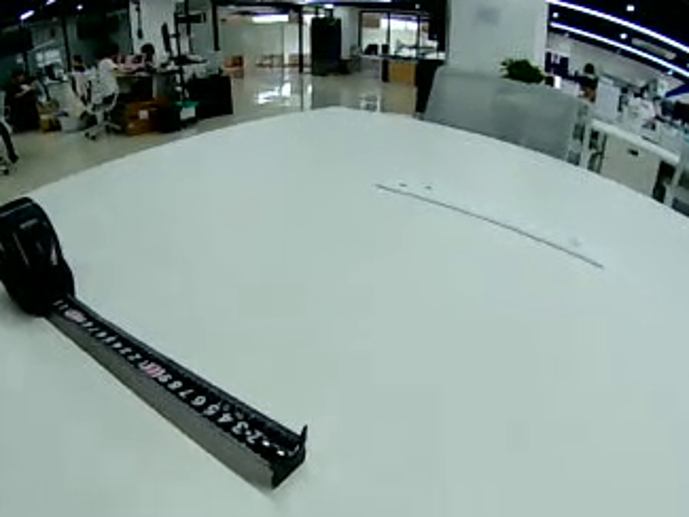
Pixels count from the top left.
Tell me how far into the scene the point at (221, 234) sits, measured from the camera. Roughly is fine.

about 43 centimeters

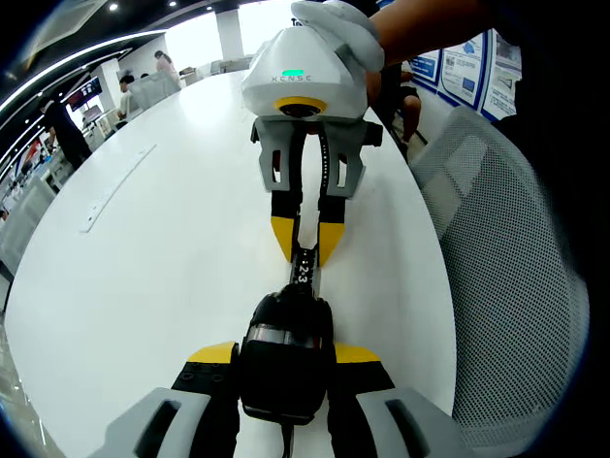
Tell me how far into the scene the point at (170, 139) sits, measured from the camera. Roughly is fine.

about 43 centimeters

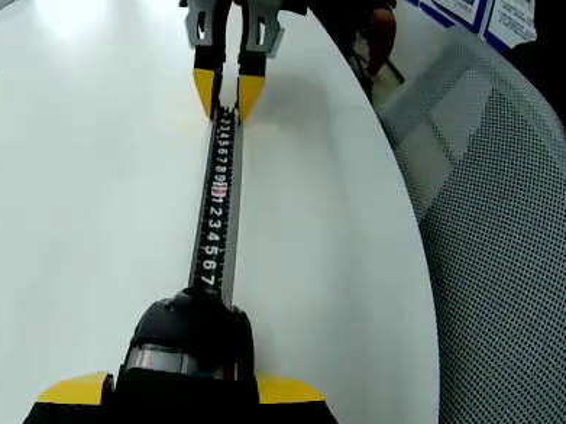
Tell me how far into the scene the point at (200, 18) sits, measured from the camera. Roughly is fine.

about 23 centimeters

